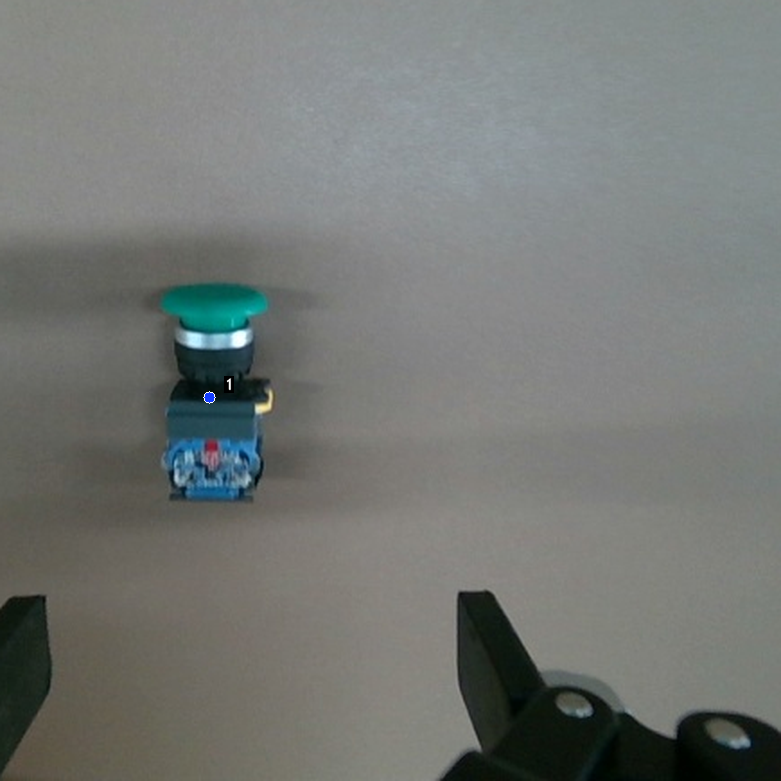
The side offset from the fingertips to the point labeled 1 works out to 0.021 meters left.
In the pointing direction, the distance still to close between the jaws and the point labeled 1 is 0.099 meters.
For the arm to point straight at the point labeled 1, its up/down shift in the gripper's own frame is 0.032 meters up.
